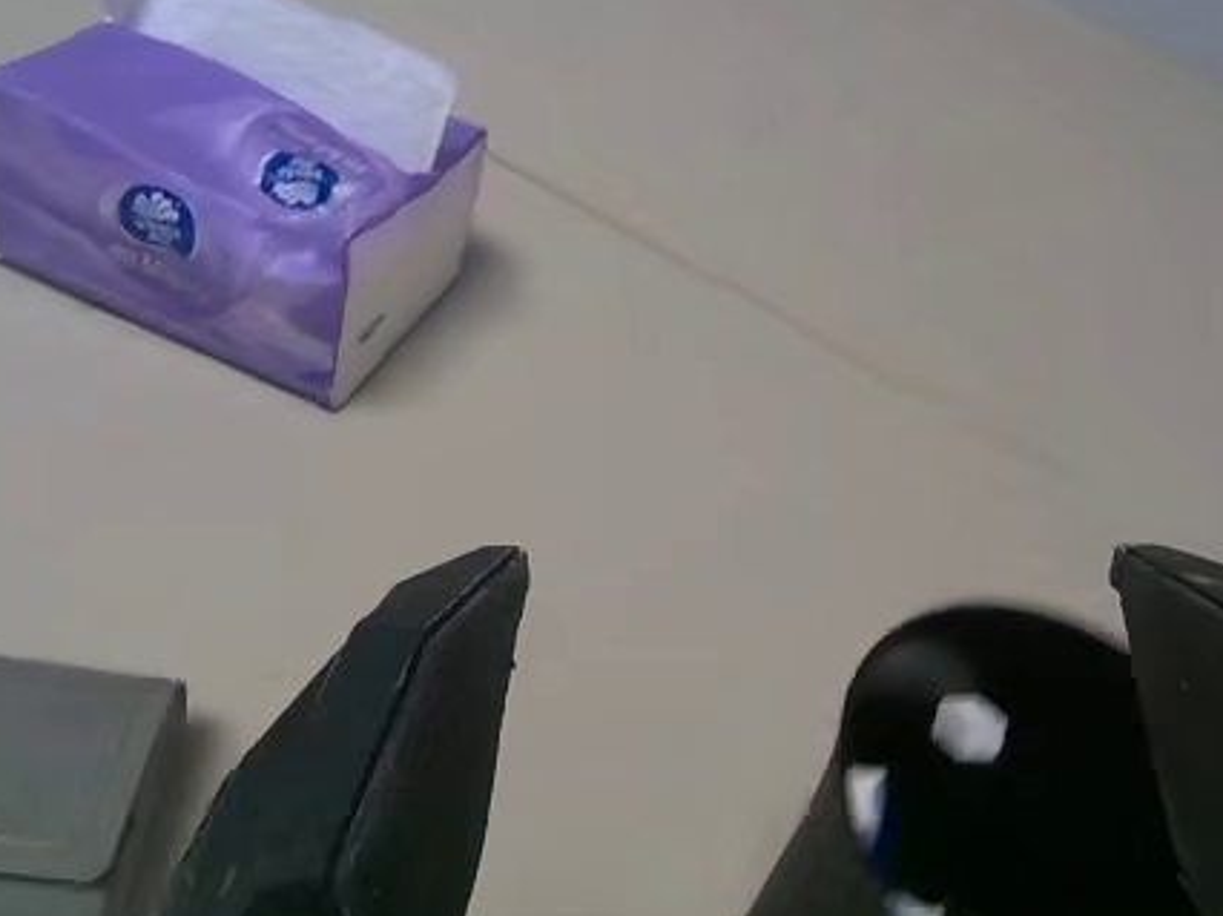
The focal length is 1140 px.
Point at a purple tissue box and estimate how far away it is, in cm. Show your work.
Pixel: (153, 179)
Edge pixels: (170, 338), (243, 75)
Span in pixels = √((243 - 170)² + (338 - 75)²) = 273 px
Physical span ≈ 8.1 cm
Depth = focal length × physical span / span in pixels = 1140 × 8.1 / 273 = 33.8 cm
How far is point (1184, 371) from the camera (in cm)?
55.8
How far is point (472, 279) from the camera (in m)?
0.420
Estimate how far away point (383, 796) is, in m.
0.085
